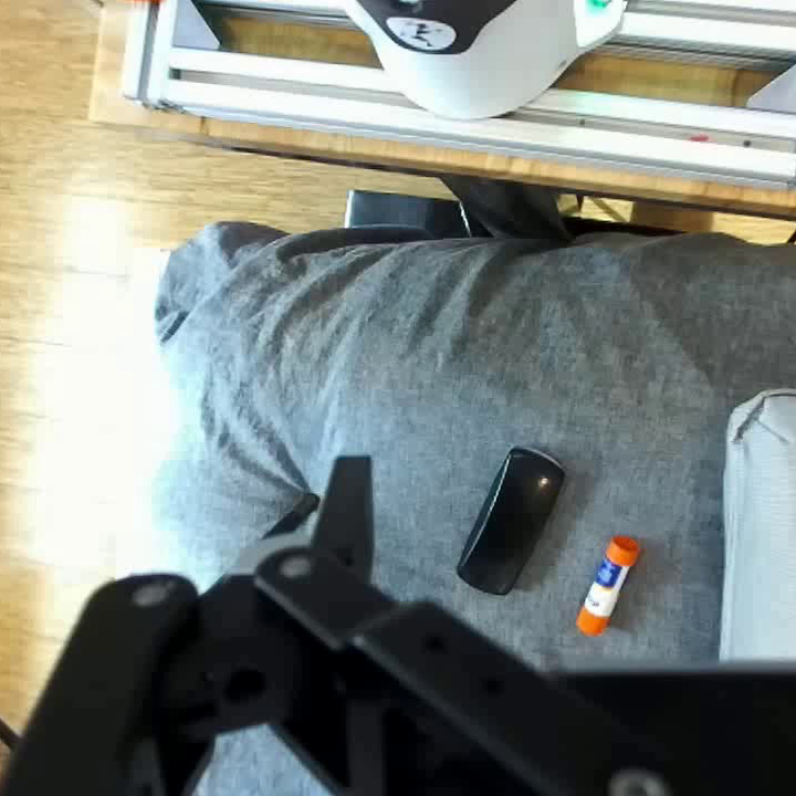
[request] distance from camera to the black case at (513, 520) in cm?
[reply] It's 80.3 cm away.
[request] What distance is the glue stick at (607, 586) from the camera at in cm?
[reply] I'd estimate 78.0 cm.
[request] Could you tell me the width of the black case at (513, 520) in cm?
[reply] Around 6.5 cm, I'd say.
